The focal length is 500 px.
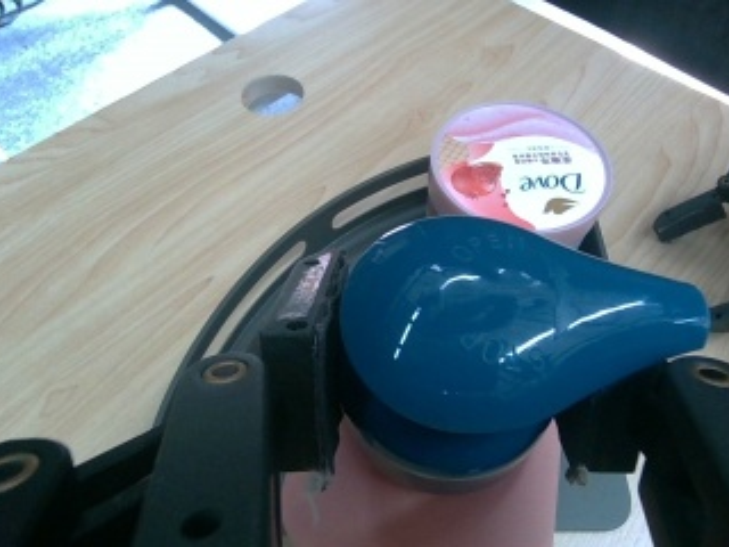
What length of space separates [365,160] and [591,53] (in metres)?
0.239

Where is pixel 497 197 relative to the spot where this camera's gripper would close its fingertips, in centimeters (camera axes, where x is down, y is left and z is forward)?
(-4.6, -5.1, 13.2)

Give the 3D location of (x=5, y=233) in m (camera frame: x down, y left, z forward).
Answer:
(-0.026, 0.232, 0.334)

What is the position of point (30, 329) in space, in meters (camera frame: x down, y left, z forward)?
(0.032, 0.192, 0.296)

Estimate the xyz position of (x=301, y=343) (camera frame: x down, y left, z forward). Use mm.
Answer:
(11, 9, 76)

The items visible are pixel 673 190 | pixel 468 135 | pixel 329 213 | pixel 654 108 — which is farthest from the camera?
pixel 654 108

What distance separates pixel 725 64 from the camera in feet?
3.384

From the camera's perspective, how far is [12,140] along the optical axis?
1.268m

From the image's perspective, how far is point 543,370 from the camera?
0.071 meters

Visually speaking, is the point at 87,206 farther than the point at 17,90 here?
No

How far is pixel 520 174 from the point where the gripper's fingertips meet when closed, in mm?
165

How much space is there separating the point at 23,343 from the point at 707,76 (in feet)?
4.380

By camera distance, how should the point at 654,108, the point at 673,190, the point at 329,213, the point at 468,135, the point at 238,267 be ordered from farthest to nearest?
1. the point at 654,108
2. the point at 673,190
3. the point at 238,267
4. the point at 329,213
5. the point at 468,135

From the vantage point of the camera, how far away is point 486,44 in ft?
1.423

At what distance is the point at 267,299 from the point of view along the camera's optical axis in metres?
0.292

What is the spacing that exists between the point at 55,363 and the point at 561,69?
427 mm

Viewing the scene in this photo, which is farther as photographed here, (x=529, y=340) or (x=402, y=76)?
(x=402, y=76)

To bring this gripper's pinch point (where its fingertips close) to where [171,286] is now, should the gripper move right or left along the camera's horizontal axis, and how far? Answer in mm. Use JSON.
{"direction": "left", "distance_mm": 133}

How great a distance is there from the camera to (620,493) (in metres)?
0.233

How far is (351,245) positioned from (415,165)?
0.064 m

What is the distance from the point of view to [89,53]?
4.775ft

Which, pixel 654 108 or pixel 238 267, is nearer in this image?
pixel 238 267

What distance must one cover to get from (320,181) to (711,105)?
324 mm

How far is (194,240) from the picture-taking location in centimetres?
32.6

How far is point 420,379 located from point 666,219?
29.2cm

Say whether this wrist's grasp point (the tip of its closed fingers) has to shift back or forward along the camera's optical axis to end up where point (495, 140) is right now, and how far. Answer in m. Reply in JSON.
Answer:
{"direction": "forward", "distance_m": 0.153}

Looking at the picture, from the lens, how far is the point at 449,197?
24.7 cm
